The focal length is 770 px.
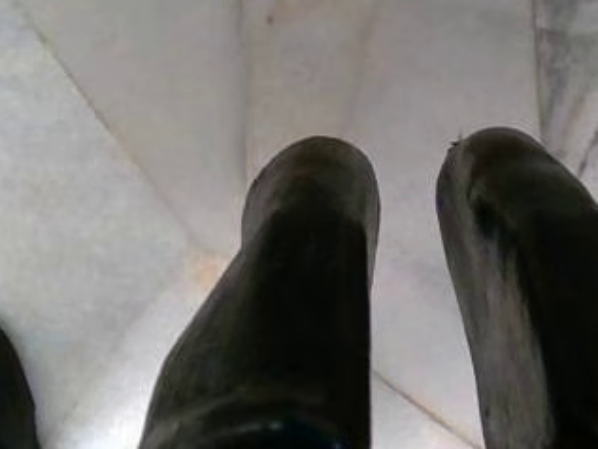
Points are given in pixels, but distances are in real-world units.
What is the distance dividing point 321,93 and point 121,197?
0.632ft

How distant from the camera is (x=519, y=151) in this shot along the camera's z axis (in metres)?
0.092

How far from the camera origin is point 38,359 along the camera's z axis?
68.7 centimetres

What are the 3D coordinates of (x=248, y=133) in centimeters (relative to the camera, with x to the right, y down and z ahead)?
(-4.1, -7.7, 66.7)

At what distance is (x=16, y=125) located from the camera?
2.252 feet

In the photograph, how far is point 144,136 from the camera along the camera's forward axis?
675mm

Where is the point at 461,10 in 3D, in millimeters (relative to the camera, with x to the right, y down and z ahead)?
(140, -184, 651)

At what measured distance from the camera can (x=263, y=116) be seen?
26.23 inches

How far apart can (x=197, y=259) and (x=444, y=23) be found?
29.4 cm

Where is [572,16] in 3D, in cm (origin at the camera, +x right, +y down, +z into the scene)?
(23.7, -18.1, 64.4)

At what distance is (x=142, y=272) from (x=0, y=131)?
16.9 centimetres

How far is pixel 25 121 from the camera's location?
0.685m

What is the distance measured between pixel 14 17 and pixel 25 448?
0.364m

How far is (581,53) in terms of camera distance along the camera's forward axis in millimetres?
643

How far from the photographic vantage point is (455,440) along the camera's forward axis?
0.656m

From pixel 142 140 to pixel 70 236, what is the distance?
10.3cm

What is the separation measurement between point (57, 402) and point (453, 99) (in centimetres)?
43.4

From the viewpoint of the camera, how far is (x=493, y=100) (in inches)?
25.62
